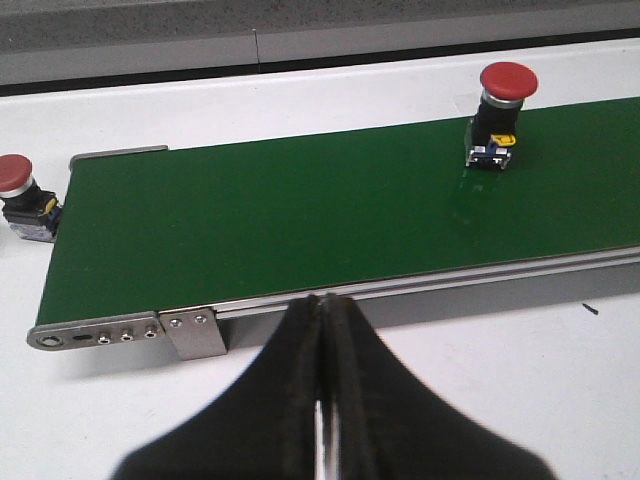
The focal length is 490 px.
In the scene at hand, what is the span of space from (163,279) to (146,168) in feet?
0.361

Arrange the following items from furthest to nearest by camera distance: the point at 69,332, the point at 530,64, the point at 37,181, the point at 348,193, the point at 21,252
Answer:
the point at 530,64 > the point at 37,181 > the point at 21,252 > the point at 348,193 > the point at 69,332

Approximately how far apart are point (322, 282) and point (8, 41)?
43.3cm

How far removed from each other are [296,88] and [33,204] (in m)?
0.294

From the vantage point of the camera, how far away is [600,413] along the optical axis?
1.106 feet

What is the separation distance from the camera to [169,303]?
0.315 metres

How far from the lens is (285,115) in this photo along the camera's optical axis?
53.7 centimetres

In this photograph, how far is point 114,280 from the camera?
1.072ft

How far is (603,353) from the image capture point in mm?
364

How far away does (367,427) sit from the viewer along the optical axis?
0.200 ft

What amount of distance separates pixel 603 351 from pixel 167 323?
12.21 inches

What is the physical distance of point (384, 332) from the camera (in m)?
0.377

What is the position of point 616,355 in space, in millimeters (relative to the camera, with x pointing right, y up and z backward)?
(215, -99, -362)

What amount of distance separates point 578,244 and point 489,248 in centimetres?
6.0

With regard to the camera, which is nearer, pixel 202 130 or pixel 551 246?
pixel 551 246

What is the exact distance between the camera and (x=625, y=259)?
1.138 ft

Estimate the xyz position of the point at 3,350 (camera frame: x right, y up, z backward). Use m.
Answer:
(-0.237, -0.097, -0.371)

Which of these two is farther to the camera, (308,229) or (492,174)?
(492,174)

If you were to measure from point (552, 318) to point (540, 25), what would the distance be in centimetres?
37.7

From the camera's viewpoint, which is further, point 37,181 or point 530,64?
point 530,64

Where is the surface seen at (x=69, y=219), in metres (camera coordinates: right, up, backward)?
(-0.183, 0.000, -0.362)

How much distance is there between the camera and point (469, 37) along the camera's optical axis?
58.9cm

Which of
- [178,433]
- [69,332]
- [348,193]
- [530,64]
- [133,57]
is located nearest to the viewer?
[178,433]
